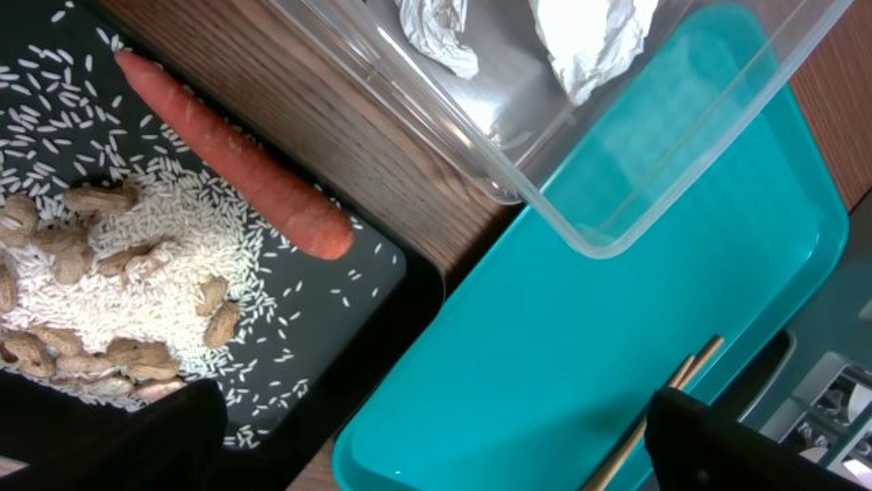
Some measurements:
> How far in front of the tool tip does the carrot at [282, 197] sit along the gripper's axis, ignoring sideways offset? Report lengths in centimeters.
12.9 centimetres.
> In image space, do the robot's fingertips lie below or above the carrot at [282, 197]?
Below.
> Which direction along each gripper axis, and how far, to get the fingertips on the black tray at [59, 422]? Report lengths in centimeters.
19.6 centimetres to the left, then 11.0 centimetres down, then 9.3 centimetres forward.
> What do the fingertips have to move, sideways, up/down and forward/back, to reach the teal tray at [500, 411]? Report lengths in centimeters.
4.9 centimetres to the right, then 19.2 centimetres down, then 18.0 centimetres forward.
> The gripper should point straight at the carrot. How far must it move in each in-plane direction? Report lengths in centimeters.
7.3 centimetres to the left, then 0.1 centimetres up.
